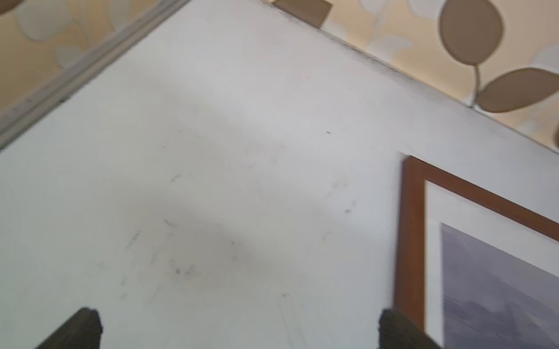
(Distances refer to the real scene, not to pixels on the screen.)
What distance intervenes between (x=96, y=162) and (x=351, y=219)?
10.38 inches

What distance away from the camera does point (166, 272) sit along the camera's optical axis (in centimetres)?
24.4

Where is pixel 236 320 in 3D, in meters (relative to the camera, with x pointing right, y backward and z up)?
(-0.036, -0.246, -0.110)

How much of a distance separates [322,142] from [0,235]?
12.86 inches

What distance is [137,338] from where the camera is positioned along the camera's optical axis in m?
0.217

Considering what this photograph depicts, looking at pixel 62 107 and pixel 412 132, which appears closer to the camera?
pixel 62 107

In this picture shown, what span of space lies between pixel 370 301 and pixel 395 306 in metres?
0.023

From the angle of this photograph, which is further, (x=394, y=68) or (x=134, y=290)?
(x=394, y=68)

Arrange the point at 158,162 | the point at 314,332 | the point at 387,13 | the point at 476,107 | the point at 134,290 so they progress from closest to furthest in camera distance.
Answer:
the point at 134,290, the point at 314,332, the point at 158,162, the point at 387,13, the point at 476,107

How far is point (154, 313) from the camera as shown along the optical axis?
22.8 cm

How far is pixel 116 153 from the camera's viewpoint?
0.914ft

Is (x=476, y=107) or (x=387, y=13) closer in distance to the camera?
(x=387, y=13)

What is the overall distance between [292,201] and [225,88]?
15.8cm

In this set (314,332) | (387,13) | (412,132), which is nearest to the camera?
(314,332)

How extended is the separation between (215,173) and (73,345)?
0.232 metres

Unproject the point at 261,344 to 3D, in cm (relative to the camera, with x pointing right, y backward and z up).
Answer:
(-1.6, -24.4, -12.5)

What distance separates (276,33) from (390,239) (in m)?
0.315

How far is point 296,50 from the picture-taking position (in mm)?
443

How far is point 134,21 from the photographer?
42.3 centimetres

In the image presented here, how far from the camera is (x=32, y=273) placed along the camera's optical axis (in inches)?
8.33

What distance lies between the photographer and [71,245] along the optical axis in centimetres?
22.9

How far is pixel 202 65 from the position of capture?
0.372 meters

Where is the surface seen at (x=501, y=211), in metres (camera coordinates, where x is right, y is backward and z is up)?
(0.263, -0.402, -0.040)
